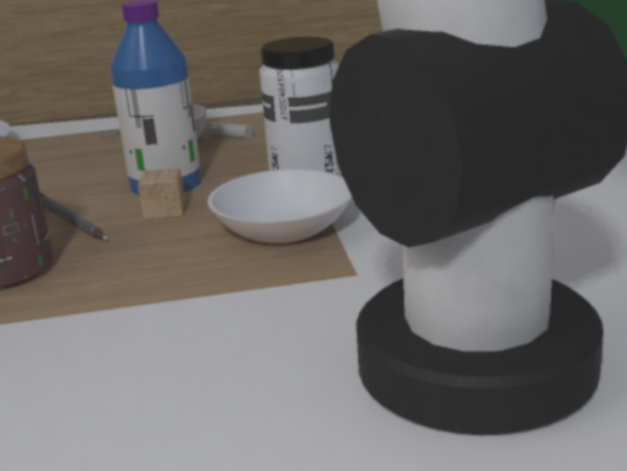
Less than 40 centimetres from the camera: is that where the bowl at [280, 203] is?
No.
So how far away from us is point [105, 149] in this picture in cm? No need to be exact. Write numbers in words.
Ninety-five centimetres.
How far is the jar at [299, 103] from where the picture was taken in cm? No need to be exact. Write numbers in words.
Seventy-six centimetres.
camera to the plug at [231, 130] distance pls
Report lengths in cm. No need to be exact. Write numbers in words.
Ninety-five centimetres.
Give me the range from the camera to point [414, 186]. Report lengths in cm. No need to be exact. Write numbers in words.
Forty-three centimetres.
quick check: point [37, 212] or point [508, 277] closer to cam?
Point [508, 277].
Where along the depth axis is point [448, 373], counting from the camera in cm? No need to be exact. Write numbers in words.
Forty-six centimetres.
